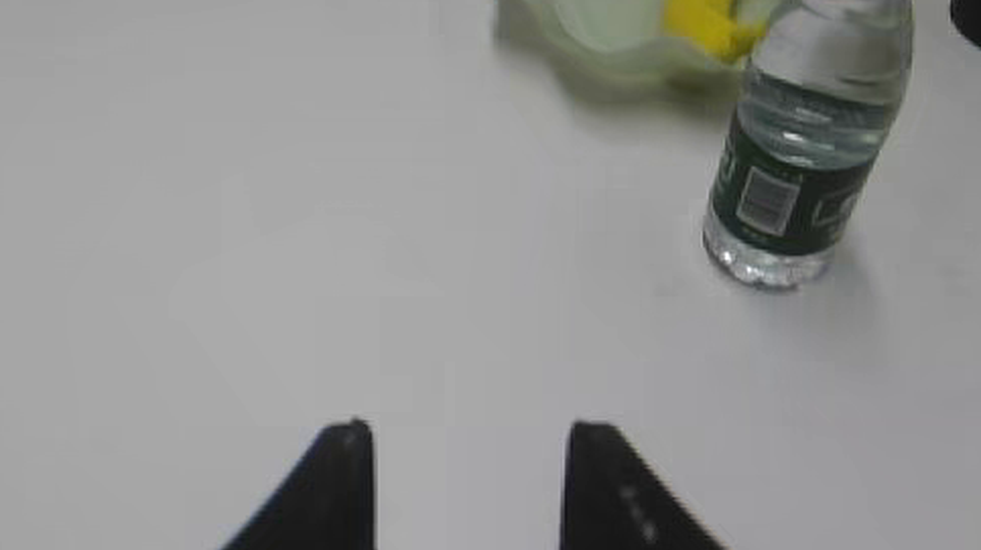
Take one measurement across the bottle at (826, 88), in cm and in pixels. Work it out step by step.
Physical size ≈ 5.8 cm
Edge pixels: (747, 62), (897, 112)
Apparent size = √((897 - 747)² + (112 - 62)²) = 158 px
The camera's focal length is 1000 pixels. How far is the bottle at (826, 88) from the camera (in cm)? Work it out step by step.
Depth = focal length · physical size / apparent size = 1000 · 5.8 / 158 = 36.7 cm
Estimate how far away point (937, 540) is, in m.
0.37
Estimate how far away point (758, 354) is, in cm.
42.6
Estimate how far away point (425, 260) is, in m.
0.46
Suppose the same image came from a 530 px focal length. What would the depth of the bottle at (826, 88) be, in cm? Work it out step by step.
Depth = focal length · physical size / apparent size = 530 · 5.8 / 158 = 19.5 cm
